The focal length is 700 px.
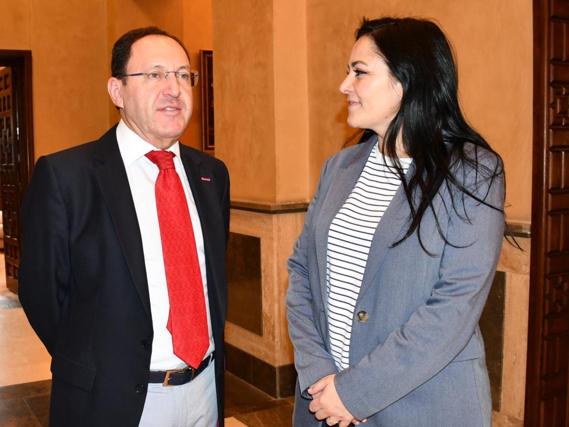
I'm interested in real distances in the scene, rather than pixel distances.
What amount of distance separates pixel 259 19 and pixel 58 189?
2780 millimetres

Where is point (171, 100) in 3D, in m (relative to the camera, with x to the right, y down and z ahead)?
(-0.30, -0.30, 1.83)

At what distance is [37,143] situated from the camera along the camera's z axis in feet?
23.5

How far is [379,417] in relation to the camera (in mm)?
1593

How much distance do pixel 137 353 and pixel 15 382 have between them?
3313 millimetres

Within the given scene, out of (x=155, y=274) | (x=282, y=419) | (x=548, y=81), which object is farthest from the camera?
(x=282, y=419)

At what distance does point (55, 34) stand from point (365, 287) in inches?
255

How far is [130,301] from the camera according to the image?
176cm

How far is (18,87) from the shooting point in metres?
7.24

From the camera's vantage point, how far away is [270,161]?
4.29 m

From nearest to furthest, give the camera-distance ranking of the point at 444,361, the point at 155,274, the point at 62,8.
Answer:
the point at 444,361
the point at 155,274
the point at 62,8

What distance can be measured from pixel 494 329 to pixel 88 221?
1952 mm

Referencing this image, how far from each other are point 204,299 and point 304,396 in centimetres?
39

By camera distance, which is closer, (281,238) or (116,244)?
(116,244)

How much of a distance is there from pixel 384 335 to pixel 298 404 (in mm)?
348

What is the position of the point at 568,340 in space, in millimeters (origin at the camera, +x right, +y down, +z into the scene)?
(1177, 528, 2992)

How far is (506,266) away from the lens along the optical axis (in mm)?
3006

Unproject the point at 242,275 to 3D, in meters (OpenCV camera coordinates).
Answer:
(-0.28, 0.41, 4.62)

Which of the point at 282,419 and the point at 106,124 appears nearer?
the point at 282,419

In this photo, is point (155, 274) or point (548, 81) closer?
point (155, 274)

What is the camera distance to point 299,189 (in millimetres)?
4366

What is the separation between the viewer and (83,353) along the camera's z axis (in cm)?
176

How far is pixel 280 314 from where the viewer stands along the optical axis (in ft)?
14.0
